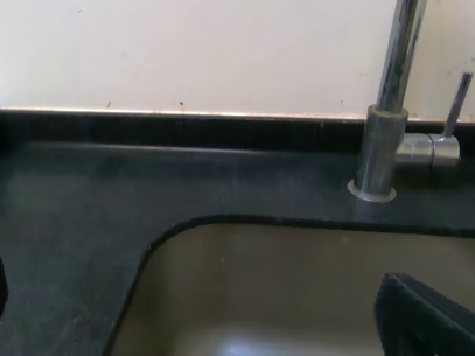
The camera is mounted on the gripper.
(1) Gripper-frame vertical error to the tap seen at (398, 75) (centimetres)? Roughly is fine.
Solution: 4cm down.
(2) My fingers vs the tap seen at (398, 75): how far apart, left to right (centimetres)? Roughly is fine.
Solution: 20cm to the right.
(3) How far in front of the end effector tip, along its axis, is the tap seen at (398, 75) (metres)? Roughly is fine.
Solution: 0.30m forward.
